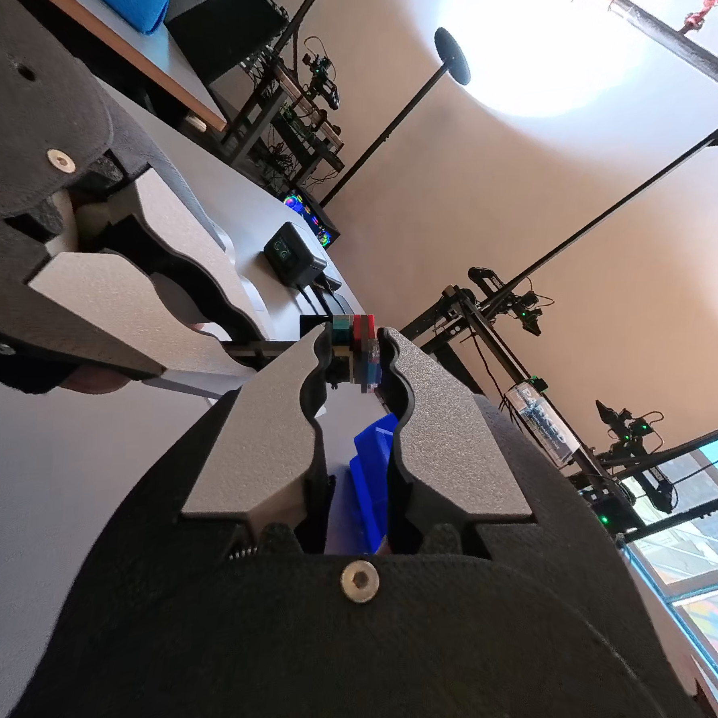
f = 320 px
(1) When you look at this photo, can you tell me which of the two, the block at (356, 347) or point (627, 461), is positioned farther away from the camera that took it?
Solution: Point (627, 461).
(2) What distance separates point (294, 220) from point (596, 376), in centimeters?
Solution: 230.7 centimeters.
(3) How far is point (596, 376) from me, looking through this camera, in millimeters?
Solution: 2165 millimeters.
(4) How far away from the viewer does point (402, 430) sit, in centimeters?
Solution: 8.3 centimeters.
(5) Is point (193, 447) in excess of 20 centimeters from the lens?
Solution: No.
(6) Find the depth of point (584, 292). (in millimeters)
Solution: 2213 millimeters.
